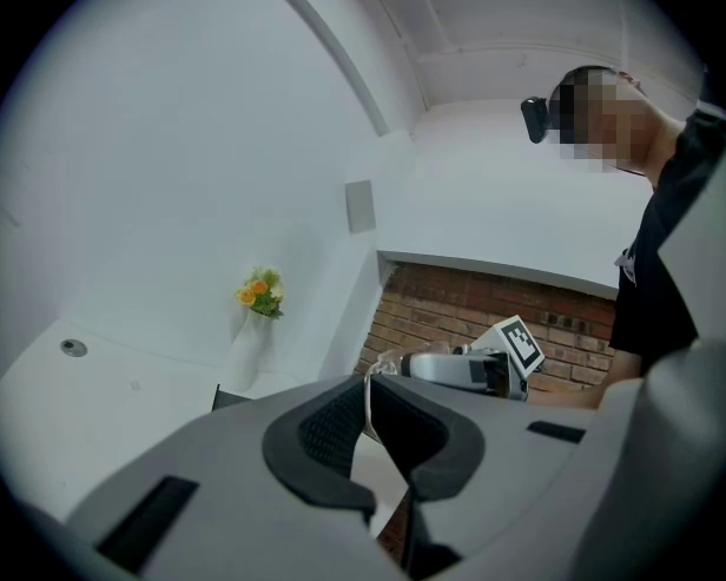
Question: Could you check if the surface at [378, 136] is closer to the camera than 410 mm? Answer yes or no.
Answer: No.

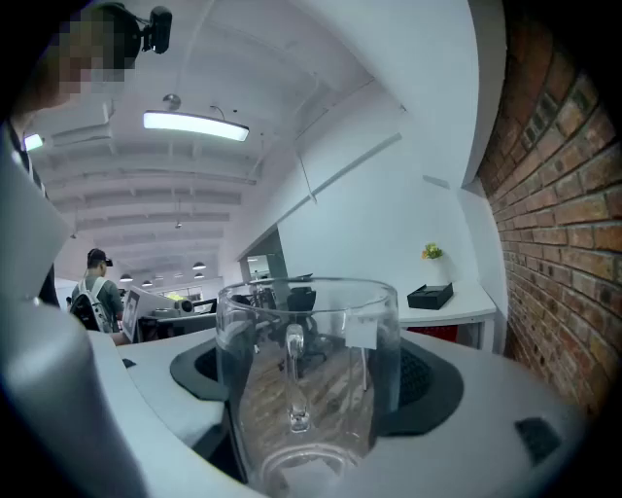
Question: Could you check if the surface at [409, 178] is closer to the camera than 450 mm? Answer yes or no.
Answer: No.

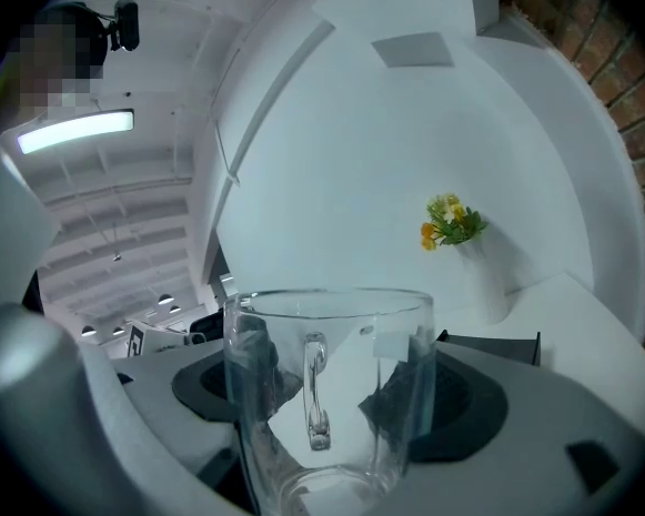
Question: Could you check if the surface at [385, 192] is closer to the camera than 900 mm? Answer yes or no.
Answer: Yes.

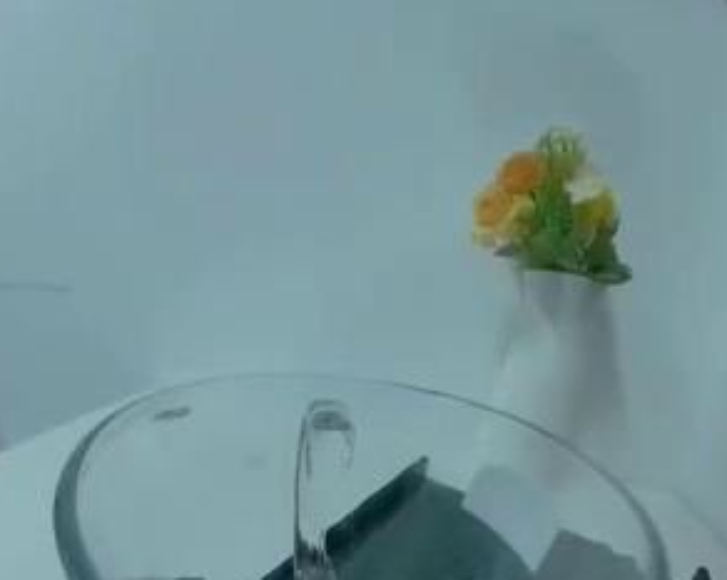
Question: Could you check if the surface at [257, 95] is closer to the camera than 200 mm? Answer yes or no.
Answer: No.

